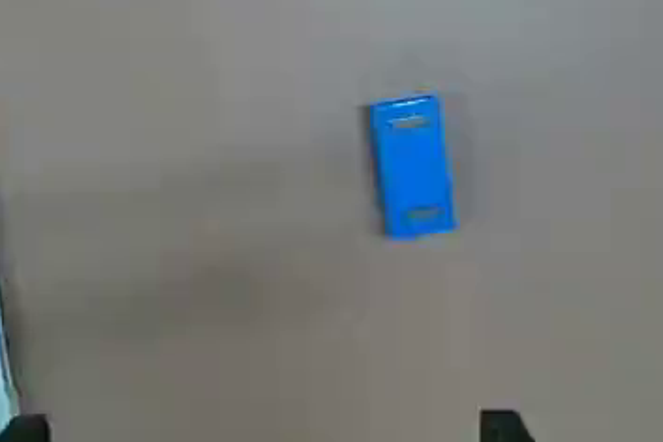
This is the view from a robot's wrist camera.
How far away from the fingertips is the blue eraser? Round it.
0.42 m

